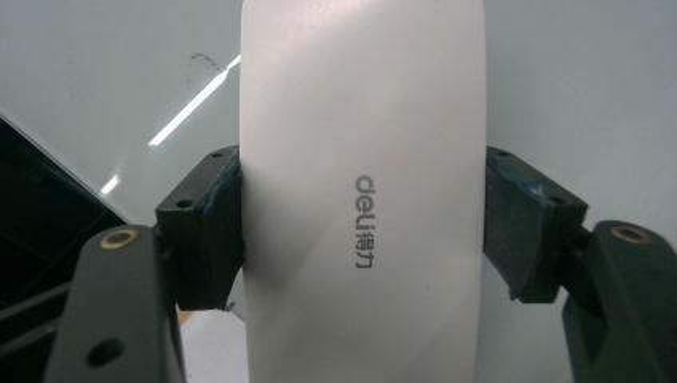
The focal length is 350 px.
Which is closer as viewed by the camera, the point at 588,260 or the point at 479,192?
the point at 588,260

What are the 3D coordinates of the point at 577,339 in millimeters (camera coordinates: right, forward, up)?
(47, 68, -29)

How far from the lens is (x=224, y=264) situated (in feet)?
0.283

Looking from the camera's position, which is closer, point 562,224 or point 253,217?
point 562,224

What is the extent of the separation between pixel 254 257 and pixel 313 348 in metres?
0.032

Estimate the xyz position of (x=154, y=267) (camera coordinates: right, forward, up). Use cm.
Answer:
(-3.4, 6.4, -1.4)

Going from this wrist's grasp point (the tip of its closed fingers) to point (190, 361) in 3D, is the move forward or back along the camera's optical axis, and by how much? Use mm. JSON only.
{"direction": "forward", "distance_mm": 205}

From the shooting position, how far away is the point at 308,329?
4.01 inches

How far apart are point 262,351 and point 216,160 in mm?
58

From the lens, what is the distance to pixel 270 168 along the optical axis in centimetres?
9.9

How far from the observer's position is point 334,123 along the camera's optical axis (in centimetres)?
9.8

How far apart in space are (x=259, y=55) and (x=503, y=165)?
0.244 ft

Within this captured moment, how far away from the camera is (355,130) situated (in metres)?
0.098

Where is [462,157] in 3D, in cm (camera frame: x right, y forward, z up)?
(3.5, 9.8, 1.0)

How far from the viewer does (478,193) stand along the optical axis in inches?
3.86

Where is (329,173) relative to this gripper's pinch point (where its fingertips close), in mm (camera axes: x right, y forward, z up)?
(-7, -9, 1)

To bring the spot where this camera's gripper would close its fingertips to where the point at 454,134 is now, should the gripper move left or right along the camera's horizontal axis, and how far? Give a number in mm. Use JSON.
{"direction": "right", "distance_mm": 28}

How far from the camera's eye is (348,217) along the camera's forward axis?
0.325ft

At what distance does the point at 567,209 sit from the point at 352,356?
70mm

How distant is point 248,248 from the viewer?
0.101 metres

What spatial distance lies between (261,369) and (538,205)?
88mm

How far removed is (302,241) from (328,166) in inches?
0.90

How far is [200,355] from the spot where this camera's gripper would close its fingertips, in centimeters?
28.3

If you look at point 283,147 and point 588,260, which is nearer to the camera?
point 588,260

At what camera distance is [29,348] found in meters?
0.061
